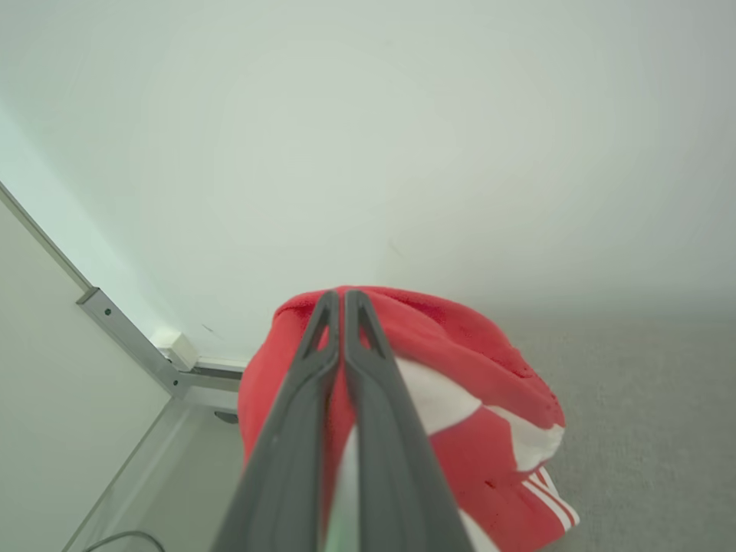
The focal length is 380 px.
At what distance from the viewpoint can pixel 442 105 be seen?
0.390 m

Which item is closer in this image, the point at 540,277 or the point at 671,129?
the point at 671,129

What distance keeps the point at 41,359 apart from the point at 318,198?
55.3 cm

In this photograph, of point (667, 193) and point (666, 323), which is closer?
point (667, 193)

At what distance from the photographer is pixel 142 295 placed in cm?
66.3

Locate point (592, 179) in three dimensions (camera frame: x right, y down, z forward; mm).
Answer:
(223, -97, 389)

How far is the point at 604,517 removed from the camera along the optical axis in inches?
10.04

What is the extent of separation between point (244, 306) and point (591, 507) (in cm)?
51.9

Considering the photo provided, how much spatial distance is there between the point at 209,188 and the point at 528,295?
44.6 cm

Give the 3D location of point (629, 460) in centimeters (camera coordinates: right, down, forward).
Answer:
(19.9, 14.0, 28.5)

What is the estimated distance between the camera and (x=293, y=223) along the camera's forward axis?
505mm

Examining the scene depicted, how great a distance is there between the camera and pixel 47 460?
22.22 inches

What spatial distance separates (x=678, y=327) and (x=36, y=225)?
0.924 meters

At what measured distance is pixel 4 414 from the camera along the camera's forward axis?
0.511 meters

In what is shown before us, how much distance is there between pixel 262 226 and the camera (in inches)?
20.49

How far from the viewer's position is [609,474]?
279mm

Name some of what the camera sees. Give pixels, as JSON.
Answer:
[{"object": "garment", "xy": [460, 384]}, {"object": "dark cable", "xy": [136, 533]}]

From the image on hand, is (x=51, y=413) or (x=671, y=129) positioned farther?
(x=51, y=413)
